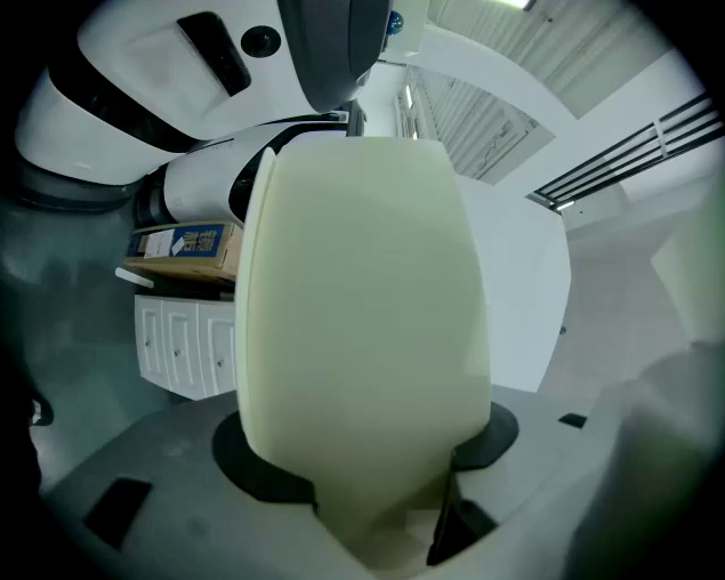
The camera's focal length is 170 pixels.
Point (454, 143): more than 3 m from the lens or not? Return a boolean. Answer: False
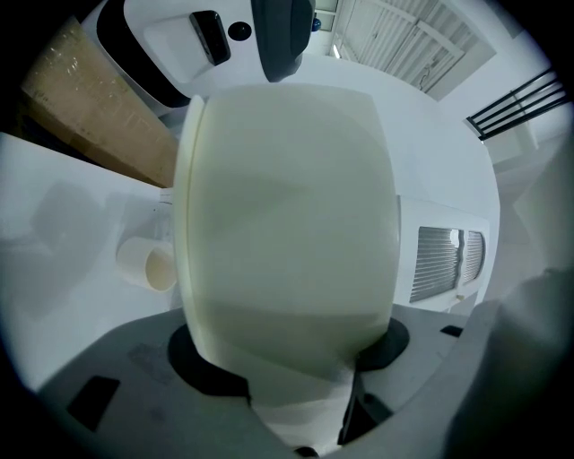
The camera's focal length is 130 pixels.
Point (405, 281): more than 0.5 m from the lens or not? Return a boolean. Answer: False
